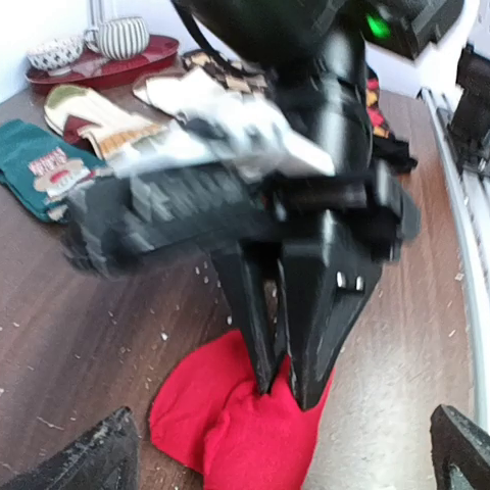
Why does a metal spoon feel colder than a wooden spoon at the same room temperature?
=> Metal conducts heat away from the hand more quickly than wood does.
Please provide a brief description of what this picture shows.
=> A black robotic gripper pinches a piece of red fabric on a brown tabletop, with patterned socks and a red dish holding decorated ceramic ware in the background.
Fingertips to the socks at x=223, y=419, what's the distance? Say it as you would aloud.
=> Sixty-two millimetres.
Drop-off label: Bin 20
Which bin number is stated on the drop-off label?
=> Bin 20.
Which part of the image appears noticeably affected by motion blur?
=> The black robotic arm.
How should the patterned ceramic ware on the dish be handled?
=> It should be gripped gently and set down slowly, as ceramic can chip or break.
